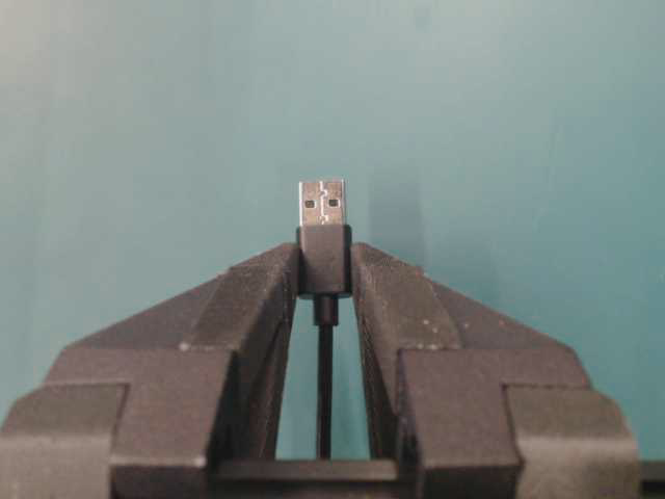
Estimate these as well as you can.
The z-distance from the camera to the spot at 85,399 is 7.4 cm.
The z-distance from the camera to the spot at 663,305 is 19.6 cm.
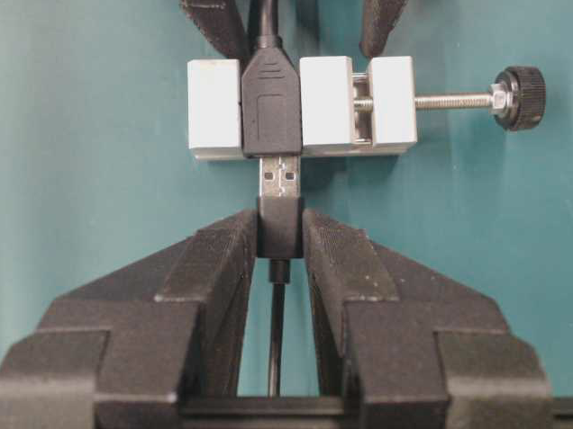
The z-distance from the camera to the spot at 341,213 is 20.0 cm.
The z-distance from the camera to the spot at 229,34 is 16.3 cm.
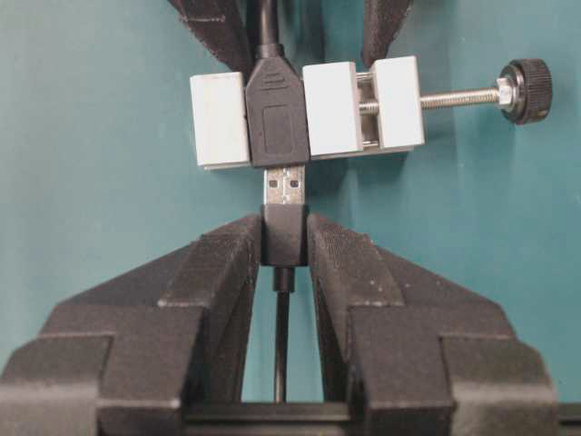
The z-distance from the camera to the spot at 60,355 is 7.4 cm.
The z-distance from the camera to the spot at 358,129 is 17.6 cm.
